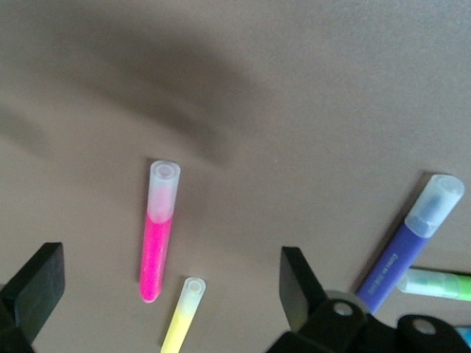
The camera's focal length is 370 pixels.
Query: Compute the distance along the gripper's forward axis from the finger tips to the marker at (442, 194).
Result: around 2.3 centimeters
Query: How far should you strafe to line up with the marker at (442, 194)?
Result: right 13.6 centimeters
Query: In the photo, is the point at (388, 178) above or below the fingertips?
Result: above
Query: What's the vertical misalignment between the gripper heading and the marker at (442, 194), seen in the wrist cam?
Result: up 2.8 centimeters
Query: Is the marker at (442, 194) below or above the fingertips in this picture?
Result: above
